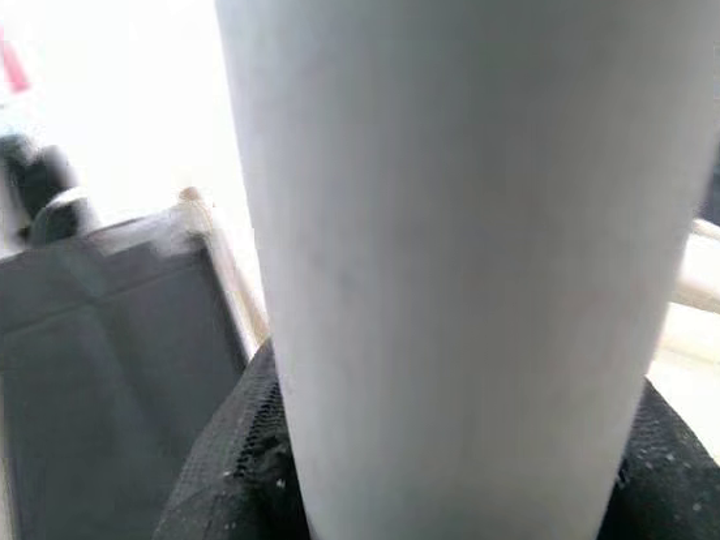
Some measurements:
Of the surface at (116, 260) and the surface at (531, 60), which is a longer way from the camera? the surface at (116, 260)
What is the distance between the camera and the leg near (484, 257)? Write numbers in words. five centimetres
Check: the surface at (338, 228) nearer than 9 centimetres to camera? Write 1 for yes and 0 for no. 1
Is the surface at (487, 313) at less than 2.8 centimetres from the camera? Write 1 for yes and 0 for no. 0
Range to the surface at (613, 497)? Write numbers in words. six centimetres
